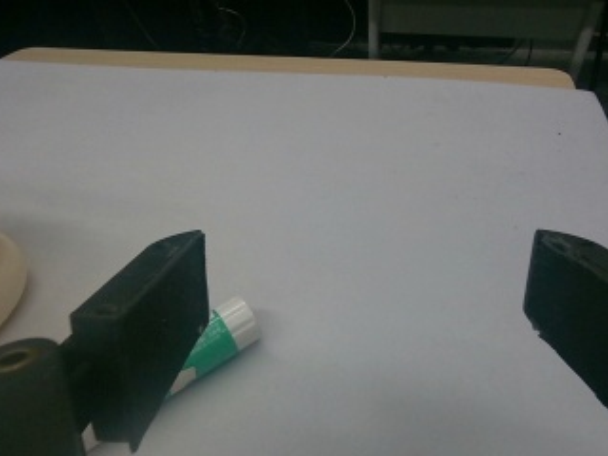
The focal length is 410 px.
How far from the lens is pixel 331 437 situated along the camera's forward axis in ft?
0.59

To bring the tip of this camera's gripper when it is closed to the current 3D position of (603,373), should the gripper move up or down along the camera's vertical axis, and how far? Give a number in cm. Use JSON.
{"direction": "down", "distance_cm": 2.0}

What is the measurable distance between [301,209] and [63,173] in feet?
0.70

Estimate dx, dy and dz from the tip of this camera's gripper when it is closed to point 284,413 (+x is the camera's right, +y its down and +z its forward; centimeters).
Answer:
(-2.4, 7.9, 7.9)

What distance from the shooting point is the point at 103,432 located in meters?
0.07

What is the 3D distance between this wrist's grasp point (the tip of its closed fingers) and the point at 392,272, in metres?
0.14

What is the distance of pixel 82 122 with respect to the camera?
423 mm

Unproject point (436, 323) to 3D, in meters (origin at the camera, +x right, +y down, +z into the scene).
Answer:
(0.070, 0.051, 0.214)

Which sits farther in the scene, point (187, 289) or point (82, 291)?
point (82, 291)

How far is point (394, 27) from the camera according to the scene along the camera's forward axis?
155.7cm

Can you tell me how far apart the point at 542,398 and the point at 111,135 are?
0.40 metres

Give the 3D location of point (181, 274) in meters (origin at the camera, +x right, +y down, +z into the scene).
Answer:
(-0.023, 0.009, 0.081)

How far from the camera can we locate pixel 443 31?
149.1 cm

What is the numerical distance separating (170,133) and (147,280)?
34.2 centimetres

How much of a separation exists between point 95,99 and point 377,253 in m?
0.37

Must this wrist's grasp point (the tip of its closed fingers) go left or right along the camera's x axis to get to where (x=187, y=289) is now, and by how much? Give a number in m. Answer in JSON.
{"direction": "left", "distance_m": 0.038}

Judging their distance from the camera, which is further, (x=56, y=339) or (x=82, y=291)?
(x=82, y=291)

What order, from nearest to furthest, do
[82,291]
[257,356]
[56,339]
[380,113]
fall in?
[257,356] → [56,339] → [82,291] → [380,113]

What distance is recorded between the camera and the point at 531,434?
171 mm

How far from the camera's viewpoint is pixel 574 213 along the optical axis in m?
0.26

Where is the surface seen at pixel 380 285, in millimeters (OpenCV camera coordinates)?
(45, 33, 236)

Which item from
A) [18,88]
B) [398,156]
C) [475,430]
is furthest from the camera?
[18,88]

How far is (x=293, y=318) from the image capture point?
0.23 meters

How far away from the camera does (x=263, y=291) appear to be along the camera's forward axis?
243mm

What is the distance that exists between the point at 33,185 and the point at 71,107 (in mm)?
140

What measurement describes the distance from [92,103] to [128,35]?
1330 millimetres
